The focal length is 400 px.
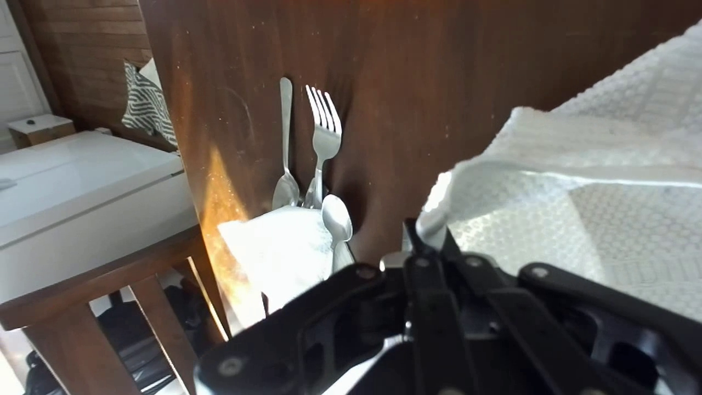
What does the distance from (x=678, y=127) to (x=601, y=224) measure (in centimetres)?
5.8

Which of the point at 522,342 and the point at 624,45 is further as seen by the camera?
the point at 624,45

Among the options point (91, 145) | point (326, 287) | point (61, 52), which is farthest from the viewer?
point (61, 52)

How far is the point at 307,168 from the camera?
1.164 ft

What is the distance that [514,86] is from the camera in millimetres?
226

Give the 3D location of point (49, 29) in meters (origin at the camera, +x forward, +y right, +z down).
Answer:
(2.528, -1.911, -1.071)

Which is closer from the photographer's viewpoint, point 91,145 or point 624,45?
point 624,45

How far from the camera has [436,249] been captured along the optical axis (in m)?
0.142

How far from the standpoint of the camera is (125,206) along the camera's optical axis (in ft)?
5.994

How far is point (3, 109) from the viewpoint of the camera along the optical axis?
8.575 feet

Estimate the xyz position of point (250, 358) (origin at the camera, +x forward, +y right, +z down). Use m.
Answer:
(0.087, -0.022, 0.034)

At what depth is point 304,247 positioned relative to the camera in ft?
1.279

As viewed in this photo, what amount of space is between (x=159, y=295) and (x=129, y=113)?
1.984m

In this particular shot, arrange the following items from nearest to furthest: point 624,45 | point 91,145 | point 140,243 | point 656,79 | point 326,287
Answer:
point 326,287 → point 656,79 → point 624,45 → point 140,243 → point 91,145

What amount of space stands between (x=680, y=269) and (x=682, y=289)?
0.010m

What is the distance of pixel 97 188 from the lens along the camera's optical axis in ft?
5.706

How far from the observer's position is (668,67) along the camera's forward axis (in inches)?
5.88

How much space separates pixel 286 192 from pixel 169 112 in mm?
184

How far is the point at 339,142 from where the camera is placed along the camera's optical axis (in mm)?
317

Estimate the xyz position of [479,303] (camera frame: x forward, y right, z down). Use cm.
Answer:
(10.8, 3.4, 2.8)

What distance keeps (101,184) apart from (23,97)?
61.53 inches

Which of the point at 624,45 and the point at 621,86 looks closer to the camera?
the point at 621,86

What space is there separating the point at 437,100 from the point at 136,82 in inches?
89.39
